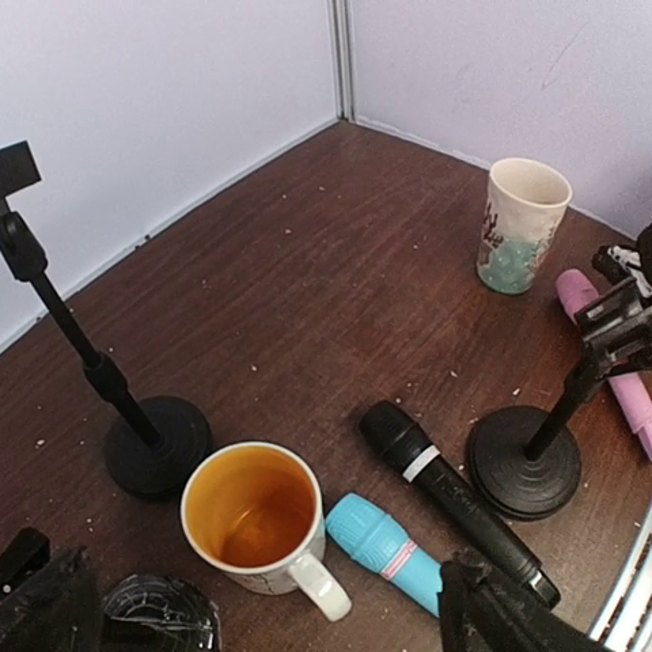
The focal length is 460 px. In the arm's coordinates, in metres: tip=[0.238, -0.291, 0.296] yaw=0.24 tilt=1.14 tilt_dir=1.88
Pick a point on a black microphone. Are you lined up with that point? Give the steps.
Black microphone: pixel (397, 438)
Where the gripper would land if lowered vertically: (322, 640)
Offset right in the picture ≈ 0.071 m
Offset up in the picture ≈ 0.156 m
Picture right, in the arm's axes = (cos(yaw), sin(yaw)) = (cos(0.24), sin(0.24)) = (0.971, 0.238)
Picture up, in the arm's axes = (-sin(yaw), cos(yaw)) = (-0.238, 0.971)
Move = offset right * picture right + offset up * picture up = 0.071 * (0.971, 0.238) + 0.156 * (-0.238, 0.971) = (0.032, 0.168) m
Target = tip + move = (0.238, -0.291) + (0.032, 0.168) = (0.270, -0.123) m
Length of the move = sqrt(0.032^2 + 0.168^2) = 0.171 m
Lined up (within 0.02 m)? 0.171 >= 0.02, so no
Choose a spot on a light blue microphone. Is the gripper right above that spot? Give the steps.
Light blue microphone: pixel (367, 533)
Where the gripper would land if lowered vertically: (322, 640)
Offset right in the picture ≈ 0.038 m
Offset up in the picture ≈ 0.077 m
Picture right, in the arm's axes = (cos(yaw), sin(yaw)) = (cos(0.24), sin(0.24)) = (0.971, 0.238)
Picture up, in the arm's axes = (-sin(yaw), cos(yaw)) = (-0.238, 0.971)
Move = offset right * picture right + offset up * picture up = 0.038 * (0.971, 0.238) + 0.077 * (-0.238, 0.971) = (0.019, 0.084) m
Target = tip + move = (0.238, -0.291) + (0.019, 0.084) = (0.257, -0.207) m
Length of the move = sqrt(0.019^2 + 0.084^2) = 0.086 m
Lined up (within 0.02 m)? 0.086 >= 0.02, so no
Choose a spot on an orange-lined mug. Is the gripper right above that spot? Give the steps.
Orange-lined mug: pixel (251, 501)
Where the gripper would land if lowered vertically: (322, 640)
Offset right in the picture ≈ -0.052 m
Offset up in the picture ≈ 0.112 m
Picture right, in the arm's axes = (cos(yaw), sin(yaw)) = (cos(0.24), sin(0.24)) = (0.971, 0.238)
Picture up, in the arm's axes = (-sin(yaw), cos(yaw)) = (-0.238, 0.971)
Move = offset right * picture right + offset up * picture up = -0.052 * (0.971, 0.238) + 0.112 * (-0.238, 0.971) = (-0.077, 0.096) m
Target = tip + move = (0.238, -0.291) + (-0.077, 0.096) = (0.161, -0.195) m
Length of the move = sqrt((-0.077)^2 + 0.096^2) = 0.123 m
Lined up (within 0.02 m)? 0.123 >= 0.02, so no
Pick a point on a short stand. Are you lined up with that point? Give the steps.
Short stand: pixel (159, 440)
Where the gripper would land if lowered vertically: (322, 640)
Offset right in the picture ≈ -0.144 m
Offset up in the picture ≈ 0.177 m
Picture right, in the arm's axes = (cos(yaw), sin(yaw)) = (cos(0.24), sin(0.24)) = (0.971, 0.238)
Picture up, in the arm's axes = (-sin(yaw), cos(yaw)) = (-0.238, 0.971)
Move = offset right * picture right + offset up * picture up = -0.144 * (0.971, 0.238) + 0.177 * (-0.238, 0.971) = (-0.182, 0.138) m
Target = tip + move = (0.238, -0.291) + (-0.182, 0.138) = (0.056, -0.153) m
Length of the move = sqrt((-0.182)^2 + 0.138^2) = 0.228 m
Lined up (within 0.02 m)? 0.228 >= 0.02, so no
